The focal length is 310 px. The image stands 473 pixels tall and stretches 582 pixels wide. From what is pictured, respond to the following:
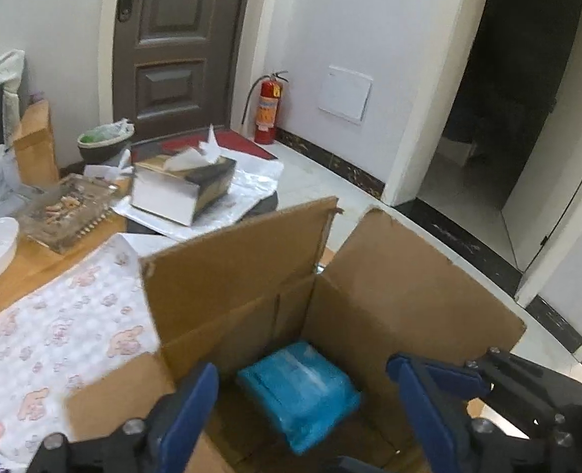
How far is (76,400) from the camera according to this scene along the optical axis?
0.13 m

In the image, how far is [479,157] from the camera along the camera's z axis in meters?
2.51

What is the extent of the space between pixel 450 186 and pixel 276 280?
224.7 centimetres

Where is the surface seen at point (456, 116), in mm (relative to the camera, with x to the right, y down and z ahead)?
(1547, -1220, 2499)

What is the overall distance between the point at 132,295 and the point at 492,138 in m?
3.07

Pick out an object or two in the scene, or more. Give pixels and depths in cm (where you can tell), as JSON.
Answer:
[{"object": "blue snack packet", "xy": [299, 398], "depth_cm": 20.6}, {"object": "open cardboard box", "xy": [409, 290], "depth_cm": 20.7}, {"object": "tissue box", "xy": [184, 185], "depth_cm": 36.3}, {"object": "glass tray", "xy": [69, 210]}]

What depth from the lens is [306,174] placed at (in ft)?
5.86

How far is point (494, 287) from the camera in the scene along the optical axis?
1208 millimetres

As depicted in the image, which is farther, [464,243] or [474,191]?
[474,191]

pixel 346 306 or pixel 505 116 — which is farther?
pixel 505 116

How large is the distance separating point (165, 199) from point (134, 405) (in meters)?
0.29

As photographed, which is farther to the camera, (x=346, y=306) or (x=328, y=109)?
(x=328, y=109)

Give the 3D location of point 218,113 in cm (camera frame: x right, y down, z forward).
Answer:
(-55.2, -94.4, 215.6)

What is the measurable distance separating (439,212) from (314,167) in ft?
2.64

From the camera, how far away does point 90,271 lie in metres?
0.35

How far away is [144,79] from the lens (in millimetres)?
1611

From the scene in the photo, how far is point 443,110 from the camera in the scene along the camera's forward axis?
141.2 centimetres

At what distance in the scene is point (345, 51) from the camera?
1493mm
